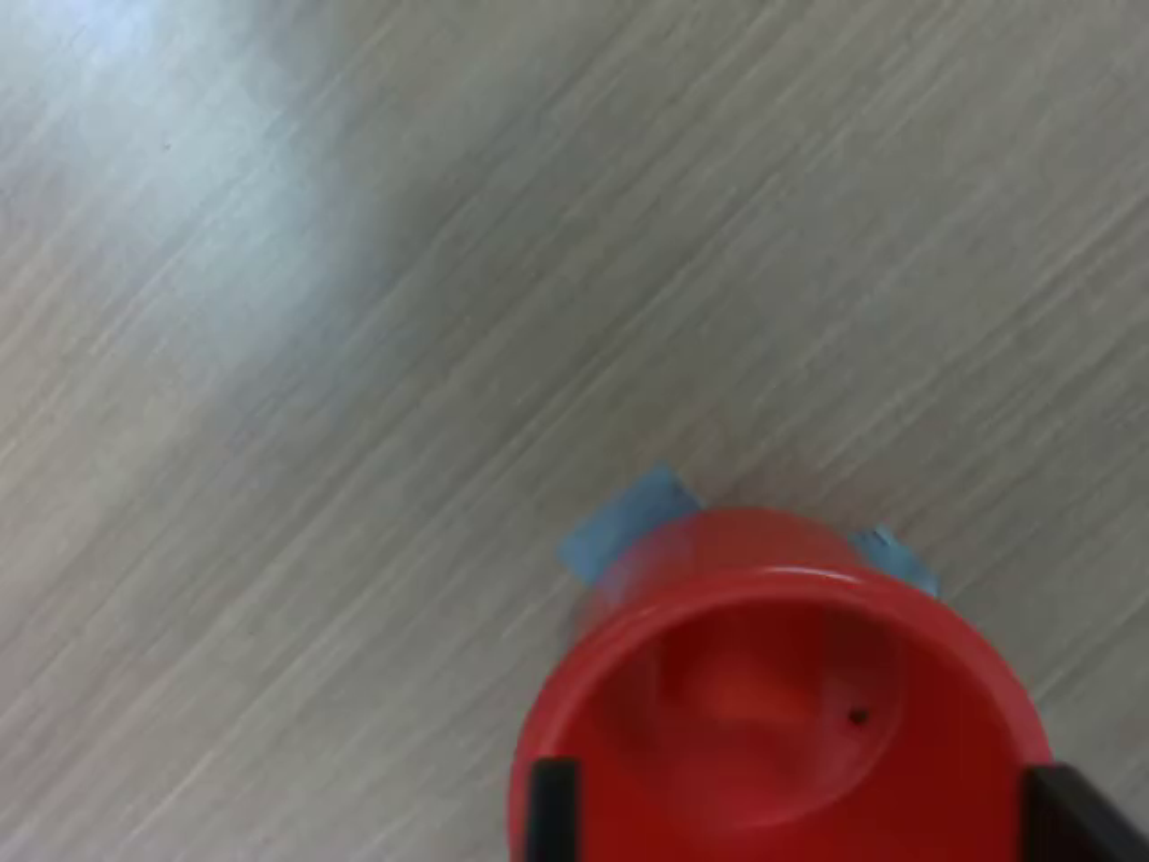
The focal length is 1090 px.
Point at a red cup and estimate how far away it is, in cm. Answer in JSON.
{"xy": [760, 699], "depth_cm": 26.5}
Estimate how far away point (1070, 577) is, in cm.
25.9
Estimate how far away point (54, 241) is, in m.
0.254
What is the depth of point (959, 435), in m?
0.254
